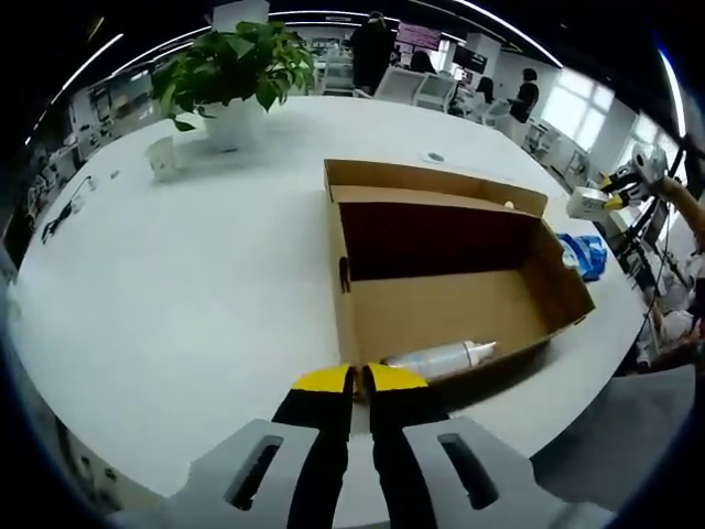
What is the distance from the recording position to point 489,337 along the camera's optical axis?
0.229 m

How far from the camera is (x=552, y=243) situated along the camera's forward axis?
236 mm

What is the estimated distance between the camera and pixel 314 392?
8.1cm

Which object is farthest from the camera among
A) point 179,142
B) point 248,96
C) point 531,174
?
point 531,174

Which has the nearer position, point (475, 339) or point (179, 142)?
point (475, 339)

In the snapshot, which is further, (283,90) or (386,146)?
(386,146)

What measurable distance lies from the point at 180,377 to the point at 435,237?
1.023 ft

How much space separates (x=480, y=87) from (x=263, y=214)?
3.420 meters

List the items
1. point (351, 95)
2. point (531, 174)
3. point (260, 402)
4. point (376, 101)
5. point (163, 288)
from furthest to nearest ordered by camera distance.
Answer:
point (351, 95)
point (376, 101)
point (531, 174)
point (163, 288)
point (260, 402)

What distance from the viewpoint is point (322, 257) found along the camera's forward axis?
27.4cm

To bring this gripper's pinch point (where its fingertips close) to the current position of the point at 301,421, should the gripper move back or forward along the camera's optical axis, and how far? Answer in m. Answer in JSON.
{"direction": "back", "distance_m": 0.062}

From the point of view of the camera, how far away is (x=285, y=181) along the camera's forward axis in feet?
1.186

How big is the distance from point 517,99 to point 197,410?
153.41 inches

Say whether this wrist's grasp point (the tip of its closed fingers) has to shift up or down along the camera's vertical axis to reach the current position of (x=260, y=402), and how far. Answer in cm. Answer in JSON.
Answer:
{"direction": "down", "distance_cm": 7.4}

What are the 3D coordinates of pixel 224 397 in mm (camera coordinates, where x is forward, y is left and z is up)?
(159, 125, -124)

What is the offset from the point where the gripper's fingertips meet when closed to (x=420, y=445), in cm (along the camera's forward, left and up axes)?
(-7.5, -1.9, -0.2)

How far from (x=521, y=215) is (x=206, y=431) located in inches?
16.73

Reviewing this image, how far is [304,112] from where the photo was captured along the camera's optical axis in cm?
61.8

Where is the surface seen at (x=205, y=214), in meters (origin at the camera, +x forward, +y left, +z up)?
(0.293, 0.237, 0.072)

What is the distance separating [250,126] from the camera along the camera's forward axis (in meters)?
0.400

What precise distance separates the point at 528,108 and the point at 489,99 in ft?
2.123

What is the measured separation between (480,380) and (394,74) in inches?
81.89

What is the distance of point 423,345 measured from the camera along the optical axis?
21.7cm

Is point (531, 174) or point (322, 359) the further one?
point (531, 174)

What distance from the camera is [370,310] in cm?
23.5

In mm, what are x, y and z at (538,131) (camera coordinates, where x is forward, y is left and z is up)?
(2916, -3349, 2454)

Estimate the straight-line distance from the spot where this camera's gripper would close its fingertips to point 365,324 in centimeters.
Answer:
10.1
